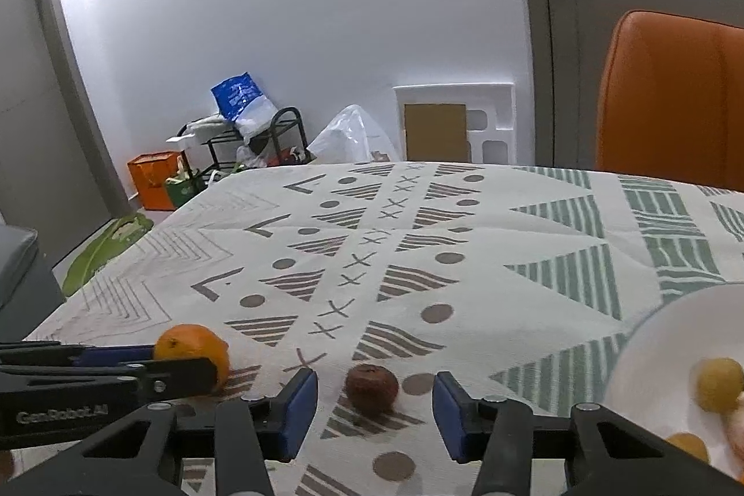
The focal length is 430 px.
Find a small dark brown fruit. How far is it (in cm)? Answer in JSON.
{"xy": [371, 389], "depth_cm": 19.6}
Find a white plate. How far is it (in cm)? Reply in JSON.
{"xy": [649, 351], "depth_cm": 16.0}
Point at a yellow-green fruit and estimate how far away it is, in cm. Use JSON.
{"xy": [718, 384], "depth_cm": 14.4}
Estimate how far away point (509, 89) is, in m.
1.406
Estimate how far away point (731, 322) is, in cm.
16.2
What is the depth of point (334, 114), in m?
1.757
